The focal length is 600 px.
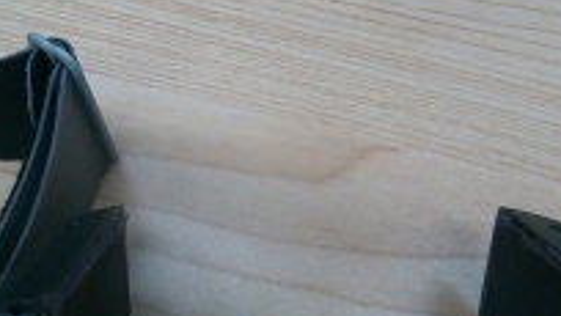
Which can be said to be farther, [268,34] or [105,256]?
[268,34]

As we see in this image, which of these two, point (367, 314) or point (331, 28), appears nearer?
point (367, 314)

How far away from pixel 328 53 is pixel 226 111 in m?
0.03

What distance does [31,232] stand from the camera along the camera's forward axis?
7.9 centimetres

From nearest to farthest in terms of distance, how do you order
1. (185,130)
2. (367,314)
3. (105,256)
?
(105,256), (367,314), (185,130)

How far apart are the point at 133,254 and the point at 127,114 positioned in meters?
0.04

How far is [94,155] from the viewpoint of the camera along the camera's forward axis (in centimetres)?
10.8

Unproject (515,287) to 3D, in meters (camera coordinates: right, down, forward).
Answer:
(0.033, 0.018, 0.085)

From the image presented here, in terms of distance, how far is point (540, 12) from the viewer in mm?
157

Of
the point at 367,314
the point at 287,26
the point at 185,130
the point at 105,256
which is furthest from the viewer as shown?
the point at 287,26

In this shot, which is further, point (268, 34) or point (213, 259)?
point (268, 34)

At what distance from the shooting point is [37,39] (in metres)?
0.10

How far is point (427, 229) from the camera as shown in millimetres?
119

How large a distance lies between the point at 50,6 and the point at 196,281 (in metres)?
0.09

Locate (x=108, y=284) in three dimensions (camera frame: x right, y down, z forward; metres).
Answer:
(-0.024, 0.018, 0.082)

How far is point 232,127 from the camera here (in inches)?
5.19

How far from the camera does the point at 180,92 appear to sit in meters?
0.14

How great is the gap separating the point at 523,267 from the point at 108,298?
58 mm

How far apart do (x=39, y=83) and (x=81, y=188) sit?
0.060 feet

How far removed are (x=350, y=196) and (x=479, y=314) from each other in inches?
1.32

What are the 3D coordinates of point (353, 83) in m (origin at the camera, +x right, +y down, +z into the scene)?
(0.016, -0.017, 0.141)

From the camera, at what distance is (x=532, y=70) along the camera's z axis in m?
0.15

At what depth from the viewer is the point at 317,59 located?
0.14 meters
